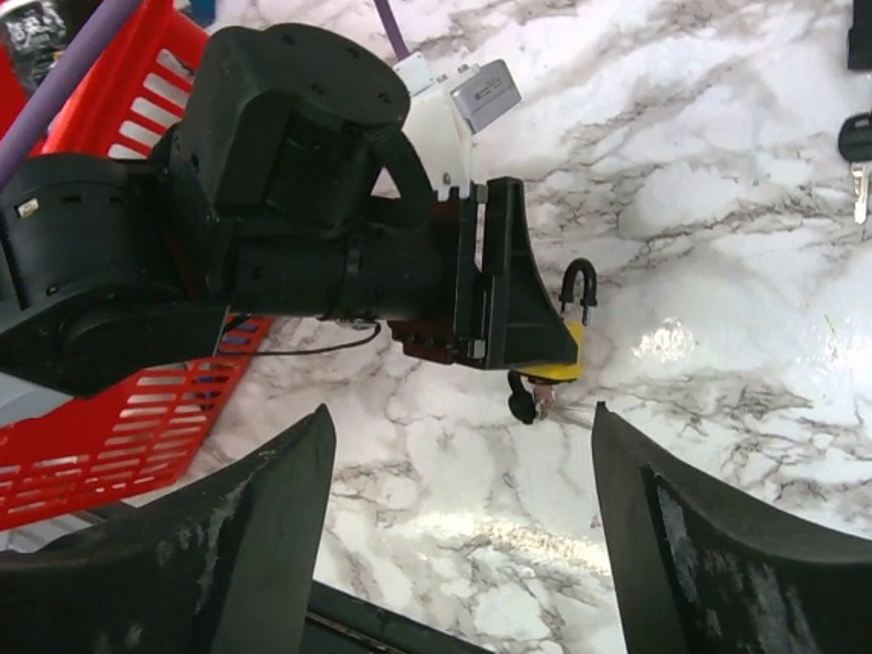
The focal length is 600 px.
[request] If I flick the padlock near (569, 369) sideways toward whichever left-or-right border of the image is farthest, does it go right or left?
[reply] Left.
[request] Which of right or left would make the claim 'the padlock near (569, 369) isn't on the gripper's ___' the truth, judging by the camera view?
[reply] Left.
